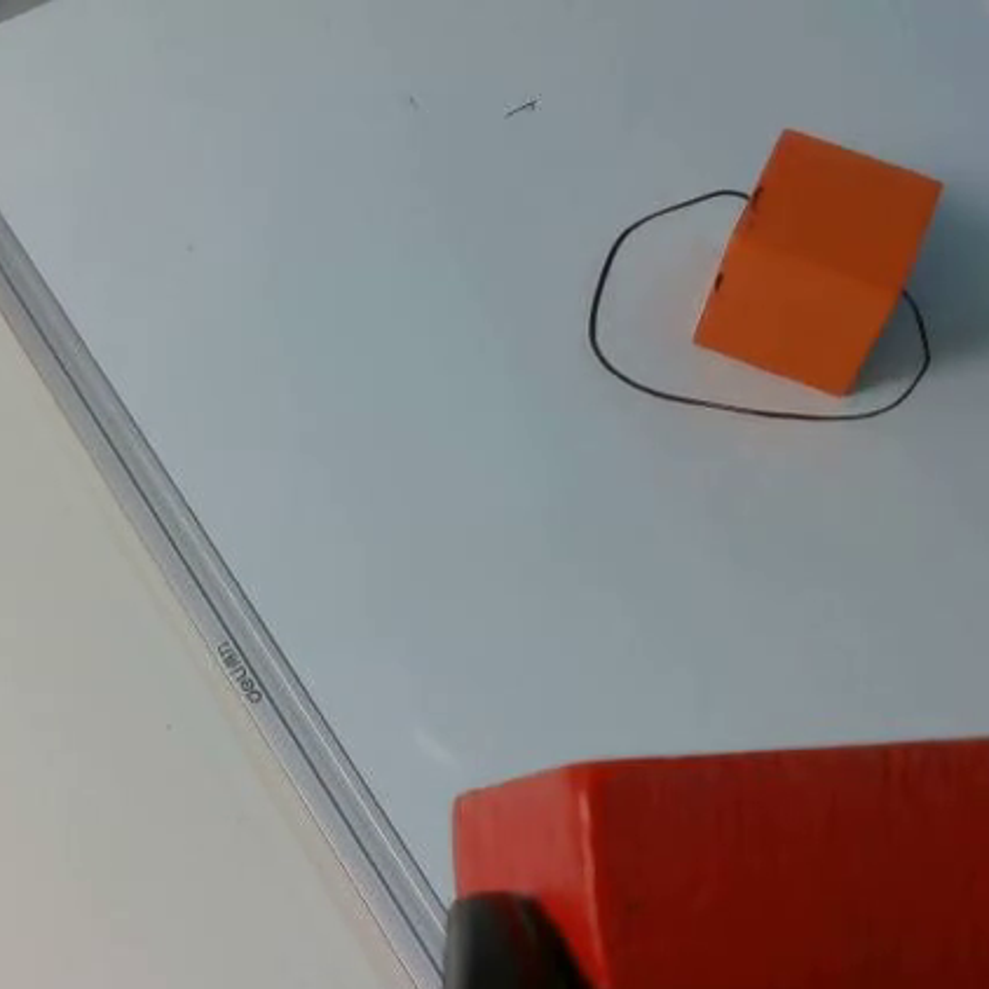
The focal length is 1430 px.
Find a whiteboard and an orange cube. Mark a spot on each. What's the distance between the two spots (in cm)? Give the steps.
Whiteboard: pixel (277, 235), depth ≈ 49.8 cm
Orange cube: pixel (823, 244), depth ≈ 42.2 cm
Gap across the image ≈ 16.3 cm
Depth gap = 49.8 - 42.2 = 7.6 cm
Straight-line distance = √(gap across the image² + depth gap²) = √(16.3² + 7.6²) = 18.0 cm
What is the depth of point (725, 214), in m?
0.50
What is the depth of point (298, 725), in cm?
41.6
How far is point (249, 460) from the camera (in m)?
0.46
